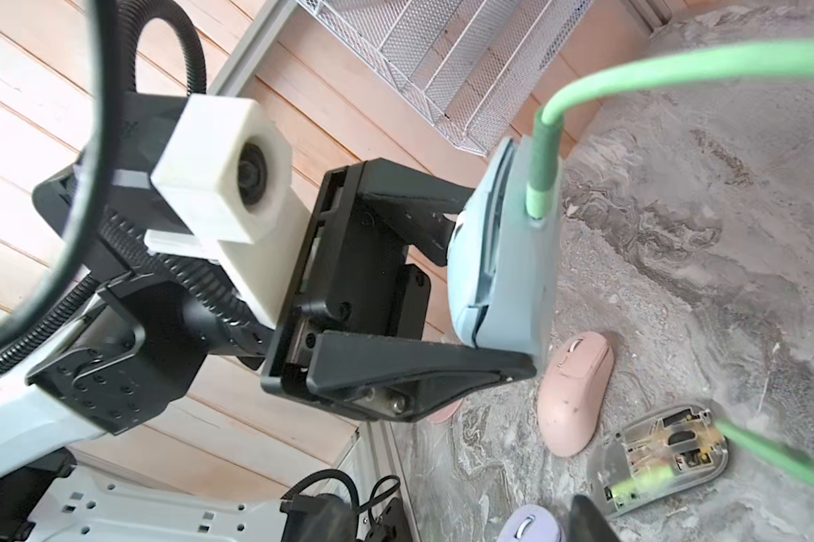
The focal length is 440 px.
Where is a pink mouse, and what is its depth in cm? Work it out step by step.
Pixel: (578, 372)
Opposite edges: (540, 384), (601, 400)
Size in the image = √((601 - 540)² + (400 - 384)²) = 63 px
Real size ≈ 5.5 cm
Distance from the camera = focal length · real size / size in the image = 440 · 5.5 / 63 = 38.4 cm
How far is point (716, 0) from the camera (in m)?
0.595
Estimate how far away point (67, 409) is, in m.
0.252
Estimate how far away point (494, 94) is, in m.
0.570
